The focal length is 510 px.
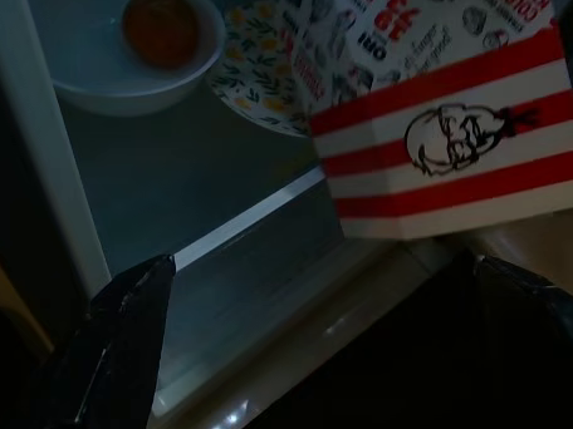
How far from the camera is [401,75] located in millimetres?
286

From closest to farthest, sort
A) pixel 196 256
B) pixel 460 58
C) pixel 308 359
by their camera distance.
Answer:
pixel 460 58 → pixel 196 256 → pixel 308 359

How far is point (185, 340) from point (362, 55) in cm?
33.9

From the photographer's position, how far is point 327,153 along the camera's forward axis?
0.346 m

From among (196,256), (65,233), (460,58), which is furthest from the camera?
(196,256)

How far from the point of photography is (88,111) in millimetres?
392

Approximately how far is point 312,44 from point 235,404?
42.9cm

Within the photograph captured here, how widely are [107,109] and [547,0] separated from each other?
11.94 inches

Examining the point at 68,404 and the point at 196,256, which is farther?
the point at 196,256

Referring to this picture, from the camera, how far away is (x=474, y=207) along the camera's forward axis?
0.295 metres

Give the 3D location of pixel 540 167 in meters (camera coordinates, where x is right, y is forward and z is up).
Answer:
(0.139, 0.273, 0.026)

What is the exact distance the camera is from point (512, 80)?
265 mm

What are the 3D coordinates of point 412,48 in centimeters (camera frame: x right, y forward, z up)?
(7.0, 28.0, 9.3)

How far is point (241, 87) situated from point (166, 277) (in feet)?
1.199

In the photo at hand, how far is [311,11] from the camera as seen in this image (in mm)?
310

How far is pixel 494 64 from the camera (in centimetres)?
26.5

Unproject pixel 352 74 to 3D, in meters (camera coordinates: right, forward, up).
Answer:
(0.039, 0.297, 0.083)

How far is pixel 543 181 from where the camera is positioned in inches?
10.83

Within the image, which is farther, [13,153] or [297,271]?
[297,271]

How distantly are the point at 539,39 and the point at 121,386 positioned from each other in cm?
26.1

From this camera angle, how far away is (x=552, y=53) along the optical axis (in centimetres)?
25.3

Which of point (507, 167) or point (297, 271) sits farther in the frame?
point (297, 271)

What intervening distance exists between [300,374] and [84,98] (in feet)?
1.337
